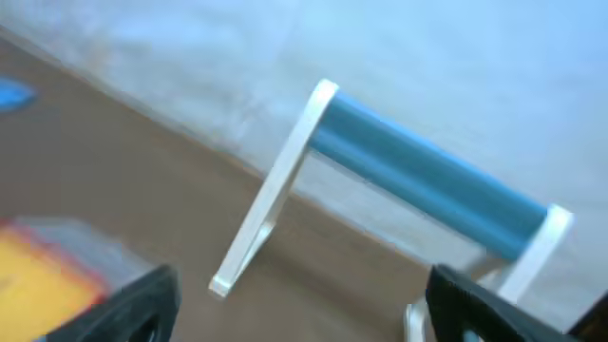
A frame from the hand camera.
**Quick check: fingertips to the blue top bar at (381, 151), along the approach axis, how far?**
0.240 meters

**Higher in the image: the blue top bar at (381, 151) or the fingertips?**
the blue top bar at (381, 151)

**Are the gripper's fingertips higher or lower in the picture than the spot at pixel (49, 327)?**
higher

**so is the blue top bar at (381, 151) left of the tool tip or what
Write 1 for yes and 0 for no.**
0

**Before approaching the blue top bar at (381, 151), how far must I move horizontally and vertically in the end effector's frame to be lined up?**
0.082 meters right / 0.066 meters down

